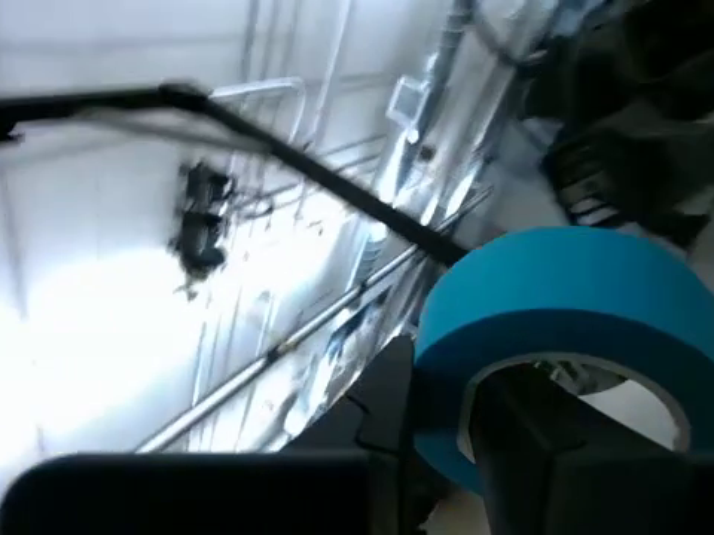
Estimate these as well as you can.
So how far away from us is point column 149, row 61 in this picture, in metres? About 2.127 metres.
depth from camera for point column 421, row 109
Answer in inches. Around 159.5 inches.
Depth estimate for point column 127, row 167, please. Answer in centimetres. Close to 238.3 centimetres.
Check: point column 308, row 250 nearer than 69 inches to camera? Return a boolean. False
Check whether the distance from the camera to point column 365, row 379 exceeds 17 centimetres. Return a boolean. False
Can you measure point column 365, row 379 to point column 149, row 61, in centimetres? Around 240.7 centimetres.
